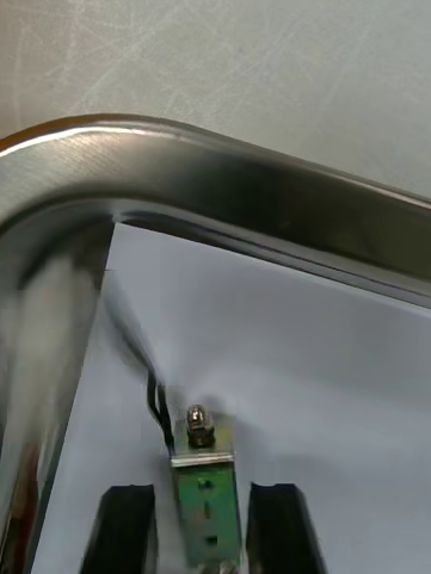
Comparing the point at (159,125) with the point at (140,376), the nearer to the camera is the point at (159,125).
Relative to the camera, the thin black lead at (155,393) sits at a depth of 4.3 in.
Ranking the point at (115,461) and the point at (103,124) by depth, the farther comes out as the point at (115,461).
